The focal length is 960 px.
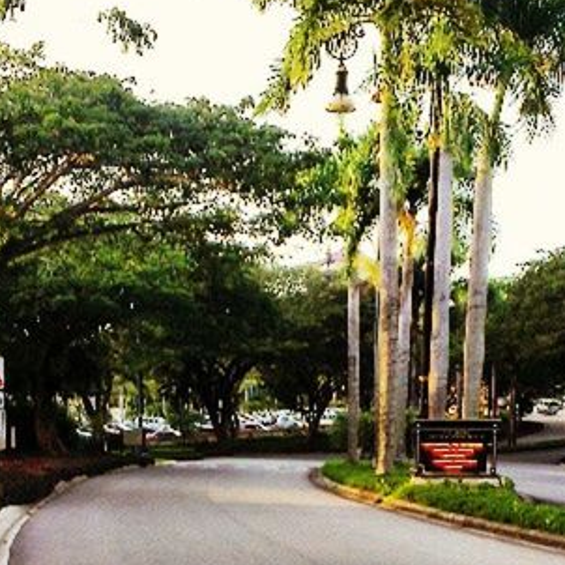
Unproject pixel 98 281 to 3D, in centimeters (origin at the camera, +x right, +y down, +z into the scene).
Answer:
(-532, -1, 2787)

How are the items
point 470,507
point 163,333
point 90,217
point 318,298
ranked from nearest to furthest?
point 470,507
point 90,217
point 163,333
point 318,298

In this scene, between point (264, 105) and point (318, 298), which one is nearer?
point (264, 105)

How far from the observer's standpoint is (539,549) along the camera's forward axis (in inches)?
489

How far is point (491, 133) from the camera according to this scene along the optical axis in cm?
2080

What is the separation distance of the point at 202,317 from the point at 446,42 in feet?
96.7

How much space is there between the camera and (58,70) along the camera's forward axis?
64.7 ft

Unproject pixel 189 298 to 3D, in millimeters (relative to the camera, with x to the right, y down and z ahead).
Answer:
(-3224, 570, 33609)

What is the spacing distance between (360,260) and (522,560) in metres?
18.0

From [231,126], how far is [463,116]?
524 centimetres

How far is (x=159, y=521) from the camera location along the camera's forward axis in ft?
51.3

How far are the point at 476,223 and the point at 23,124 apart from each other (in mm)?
9290

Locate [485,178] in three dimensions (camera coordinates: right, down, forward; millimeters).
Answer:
(4206, -2118, 20558)

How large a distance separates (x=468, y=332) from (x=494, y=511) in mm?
6375

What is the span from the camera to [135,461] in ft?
123

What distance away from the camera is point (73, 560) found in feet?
37.4

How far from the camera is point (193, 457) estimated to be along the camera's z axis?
45.5m

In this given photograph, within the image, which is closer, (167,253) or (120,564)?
(120,564)

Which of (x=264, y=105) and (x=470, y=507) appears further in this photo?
(x=264, y=105)

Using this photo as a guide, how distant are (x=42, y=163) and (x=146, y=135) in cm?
224

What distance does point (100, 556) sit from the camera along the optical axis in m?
11.6

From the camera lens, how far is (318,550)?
12.0 meters

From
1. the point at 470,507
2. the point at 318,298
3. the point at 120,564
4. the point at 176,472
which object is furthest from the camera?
the point at 318,298
